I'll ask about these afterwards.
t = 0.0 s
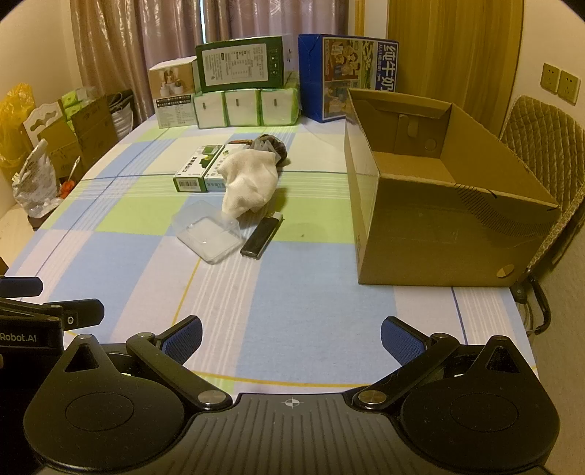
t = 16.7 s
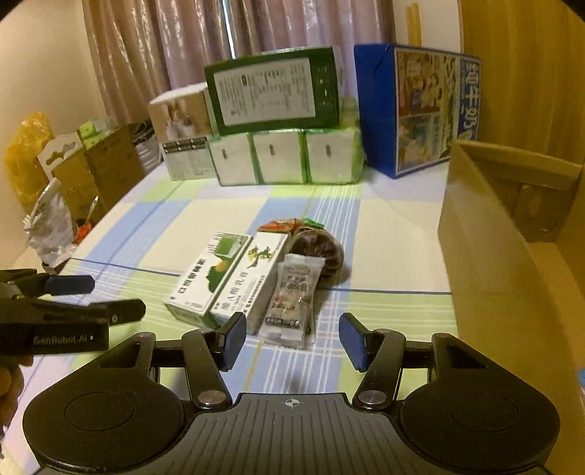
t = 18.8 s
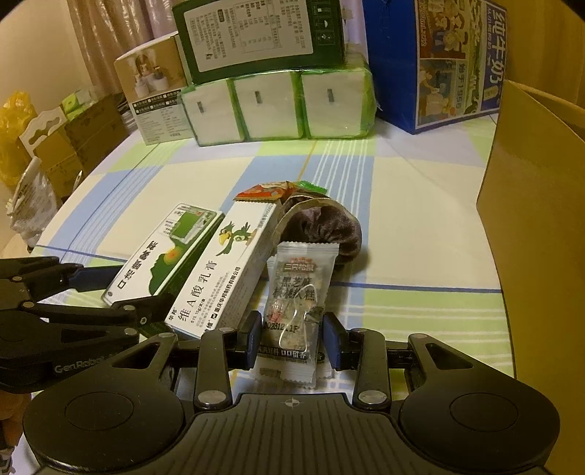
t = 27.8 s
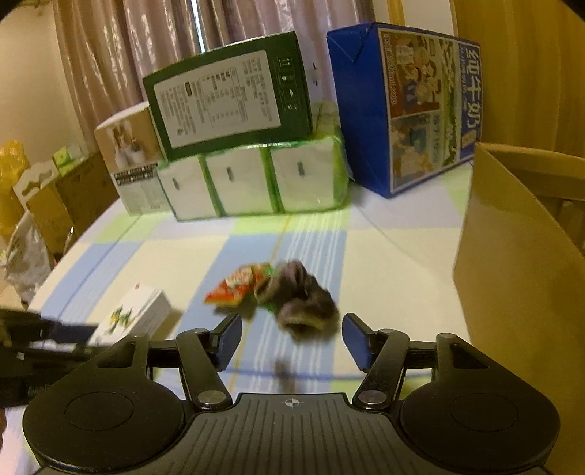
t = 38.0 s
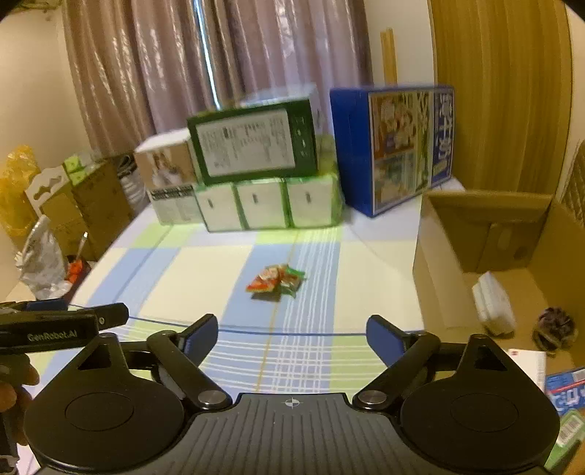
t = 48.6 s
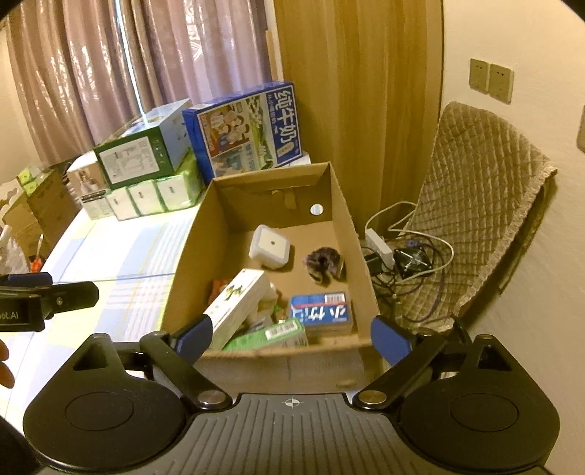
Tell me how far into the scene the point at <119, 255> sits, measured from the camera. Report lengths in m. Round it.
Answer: Roughly 0.55 metres from the viewpoint.
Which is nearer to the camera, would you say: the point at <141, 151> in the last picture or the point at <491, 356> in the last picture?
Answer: The point at <491, 356> in the last picture is the nearer one.
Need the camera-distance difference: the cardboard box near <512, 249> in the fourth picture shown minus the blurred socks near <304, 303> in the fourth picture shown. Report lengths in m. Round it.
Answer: -0.08 metres, approximately.
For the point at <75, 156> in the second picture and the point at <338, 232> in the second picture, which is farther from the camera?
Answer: Looks like the point at <75, 156> in the second picture.
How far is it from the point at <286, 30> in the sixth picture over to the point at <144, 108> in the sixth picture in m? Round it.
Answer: 1.16 metres
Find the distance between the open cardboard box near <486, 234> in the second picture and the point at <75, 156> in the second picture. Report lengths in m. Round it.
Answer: ~1.30 metres
